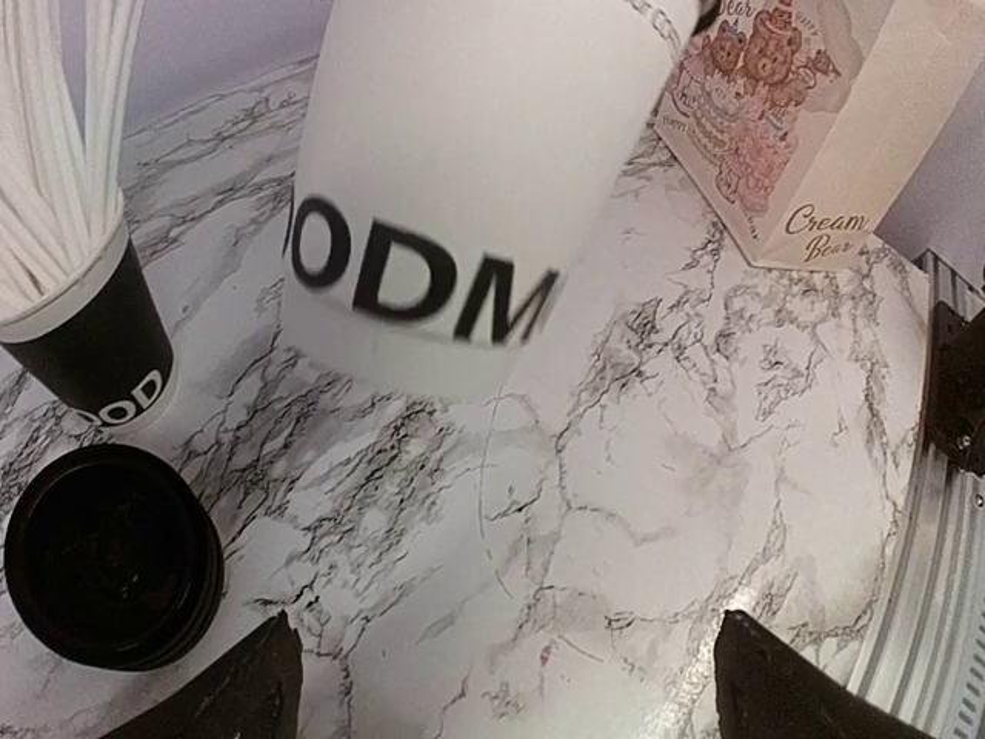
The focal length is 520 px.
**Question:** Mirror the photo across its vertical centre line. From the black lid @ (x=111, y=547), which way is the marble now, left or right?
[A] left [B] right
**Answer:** A

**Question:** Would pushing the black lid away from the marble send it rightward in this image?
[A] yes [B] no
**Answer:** B

